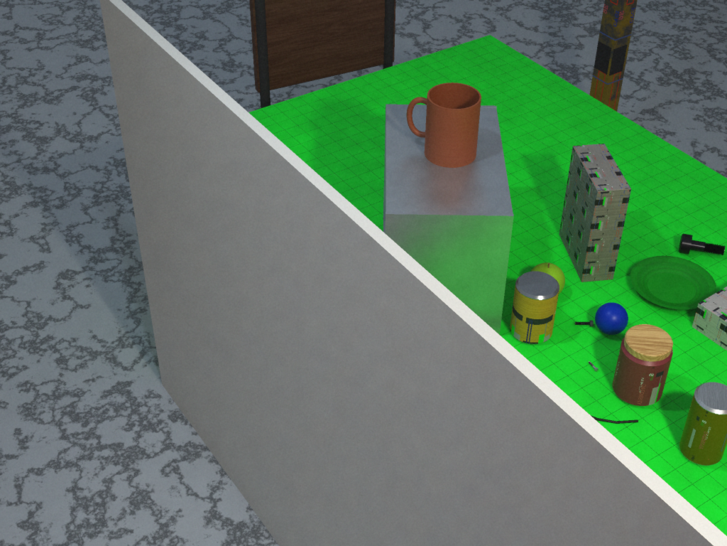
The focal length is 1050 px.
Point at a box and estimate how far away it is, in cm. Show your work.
Location: (593, 212)
Opposite edges: (584, 281), (605, 145)
Span in the image = √((605 - 584)² + (281 - 145)²) = 138 px
Physical span ≈ 25.3 cm
Distance = focal length · physical span / span in the image = 1050 · 25.3 / 138 = 192.5 cm
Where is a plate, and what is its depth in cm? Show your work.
Location: (672, 281)
Opposite edges: (631, 272), (714, 292)
Span in the image = √((714 - 631)² + (292 - 272)²) = 85 px
Physical span ≈ 15.1 cm
Distance = focal length · physical span / span in the image = 1050 · 15.1 / 85 = 186.5 cm
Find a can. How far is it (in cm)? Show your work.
Location: (534, 307)
Opposite edges: (529, 344), (539, 272)
Span in the image = √((539 - 529)² + (344 - 272)²) = 73 px
Physical span ≈ 12.6 cm
Distance = focal length · physical span / span in the image = 1050 · 12.6 / 73 = 181.2 cm
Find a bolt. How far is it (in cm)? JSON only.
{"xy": [698, 246], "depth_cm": 200.3}
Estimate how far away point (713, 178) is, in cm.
222.4
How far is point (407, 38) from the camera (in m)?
4.296
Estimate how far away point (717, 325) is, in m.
1.810
